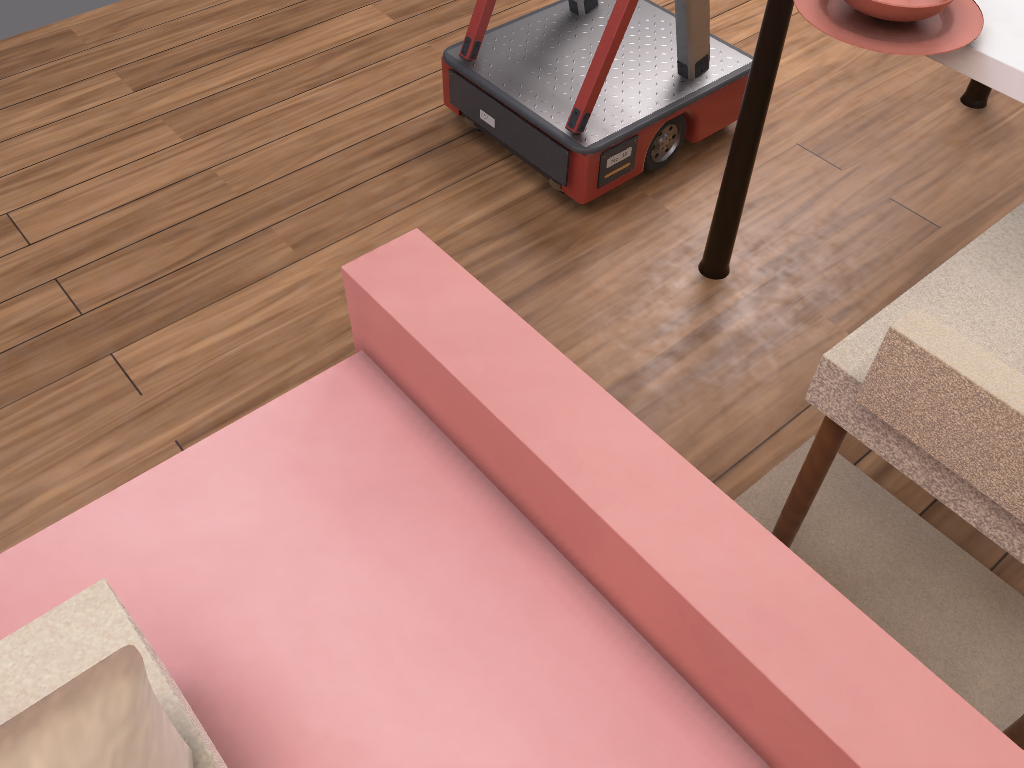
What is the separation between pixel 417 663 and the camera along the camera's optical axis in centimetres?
96.0

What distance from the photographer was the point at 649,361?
1.83m

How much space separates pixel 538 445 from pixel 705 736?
340 mm

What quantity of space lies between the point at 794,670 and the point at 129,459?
1.27 metres

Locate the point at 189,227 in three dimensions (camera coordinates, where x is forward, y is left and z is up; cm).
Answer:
(206.7, 73.5, 35.7)

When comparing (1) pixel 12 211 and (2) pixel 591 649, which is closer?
(2) pixel 591 649

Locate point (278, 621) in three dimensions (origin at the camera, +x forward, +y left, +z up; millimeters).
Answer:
(988, 255, -259)

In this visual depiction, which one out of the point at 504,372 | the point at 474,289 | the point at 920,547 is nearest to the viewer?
the point at 504,372

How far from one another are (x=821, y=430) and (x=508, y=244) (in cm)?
98.0

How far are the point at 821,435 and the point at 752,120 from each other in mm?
706

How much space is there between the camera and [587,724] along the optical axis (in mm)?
922

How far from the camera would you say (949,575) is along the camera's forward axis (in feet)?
4.99

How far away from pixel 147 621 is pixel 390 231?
1246mm

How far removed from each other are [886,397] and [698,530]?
12.45 inches

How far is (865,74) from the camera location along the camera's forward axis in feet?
8.27

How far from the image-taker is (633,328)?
188.4 centimetres

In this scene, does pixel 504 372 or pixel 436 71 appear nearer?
pixel 504 372

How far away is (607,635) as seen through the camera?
984 mm

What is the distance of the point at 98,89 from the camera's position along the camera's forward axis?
2.42 meters

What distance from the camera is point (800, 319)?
1.91 m

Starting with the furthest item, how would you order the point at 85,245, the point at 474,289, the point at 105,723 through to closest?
the point at 85,245
the point at 474,289
the point at 105,723

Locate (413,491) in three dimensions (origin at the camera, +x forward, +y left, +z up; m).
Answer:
(1.098, 0.119, -0.130)

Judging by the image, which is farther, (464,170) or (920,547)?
(464,170)
